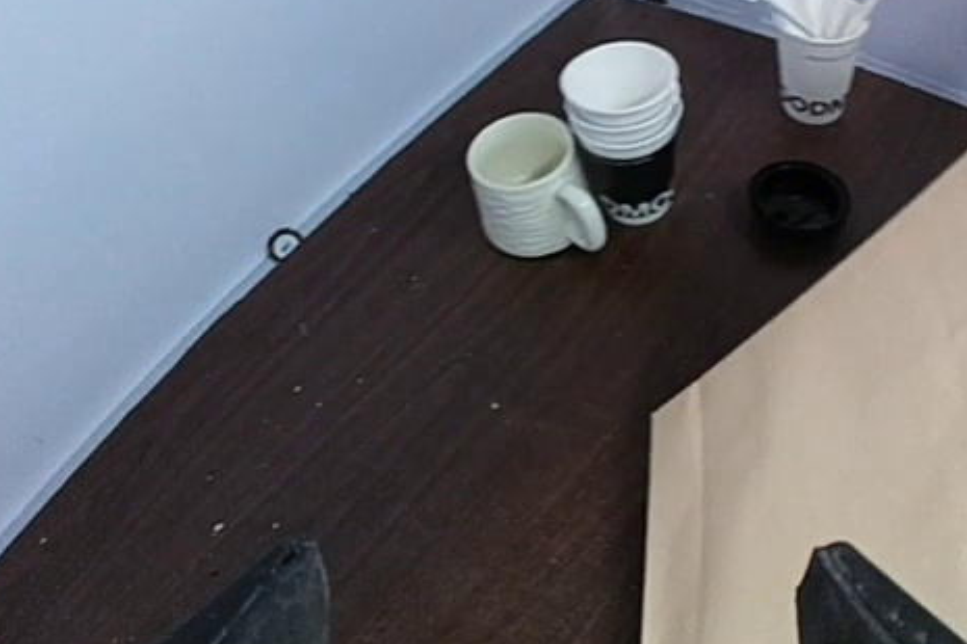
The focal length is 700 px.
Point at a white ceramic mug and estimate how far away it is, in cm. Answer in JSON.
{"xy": [535, 204], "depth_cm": 56.1}
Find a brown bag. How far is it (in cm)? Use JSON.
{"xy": [859, 437], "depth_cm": 26.5}
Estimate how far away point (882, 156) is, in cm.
61.2
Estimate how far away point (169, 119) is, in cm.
54.8
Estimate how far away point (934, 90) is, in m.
0.70
